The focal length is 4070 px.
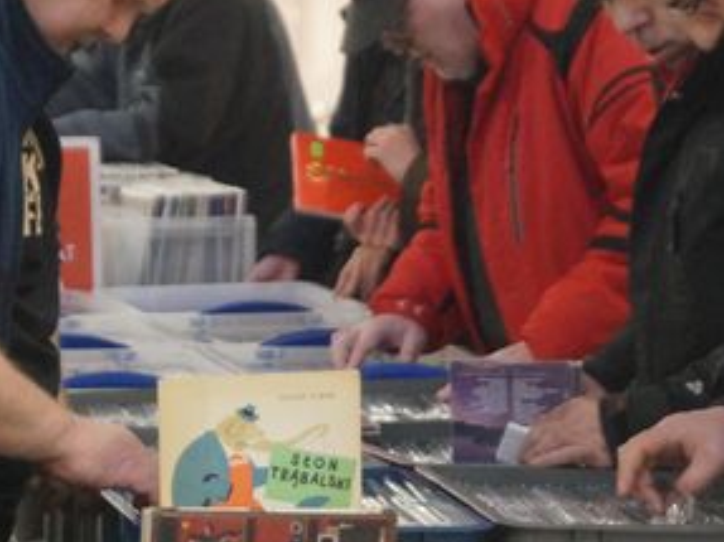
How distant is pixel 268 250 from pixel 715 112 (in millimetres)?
3425

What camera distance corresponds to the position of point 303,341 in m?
7.21

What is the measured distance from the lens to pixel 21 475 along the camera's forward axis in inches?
194

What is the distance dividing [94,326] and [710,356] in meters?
2.11

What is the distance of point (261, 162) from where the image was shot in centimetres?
1022

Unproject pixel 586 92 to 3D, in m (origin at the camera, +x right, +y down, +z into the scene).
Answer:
(0.34, -0.27, 6.16)

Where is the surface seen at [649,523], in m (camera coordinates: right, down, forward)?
(0.35, 0.30, 4.91)

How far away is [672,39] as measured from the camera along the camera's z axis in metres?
5.38

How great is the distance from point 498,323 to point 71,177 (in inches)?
63.1

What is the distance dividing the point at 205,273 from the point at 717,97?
11.7ft

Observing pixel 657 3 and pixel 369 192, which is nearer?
pixel 657 3

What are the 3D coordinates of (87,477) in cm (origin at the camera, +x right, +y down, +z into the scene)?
(-32, 24, 474)

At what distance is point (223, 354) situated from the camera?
698cm

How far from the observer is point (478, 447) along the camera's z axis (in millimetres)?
5673

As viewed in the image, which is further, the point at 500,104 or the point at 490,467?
the point at 500,104

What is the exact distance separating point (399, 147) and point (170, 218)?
51.2 inches

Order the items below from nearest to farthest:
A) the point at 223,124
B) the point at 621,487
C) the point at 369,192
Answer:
the point at 621,487 < the point at 369,192 < the point at 223,124

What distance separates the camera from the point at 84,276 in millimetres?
8061

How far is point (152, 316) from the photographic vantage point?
25.2ft

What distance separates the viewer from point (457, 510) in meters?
4.98

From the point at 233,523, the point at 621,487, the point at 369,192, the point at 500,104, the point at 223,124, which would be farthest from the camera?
the point at 223,124

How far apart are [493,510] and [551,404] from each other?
0.74 meters
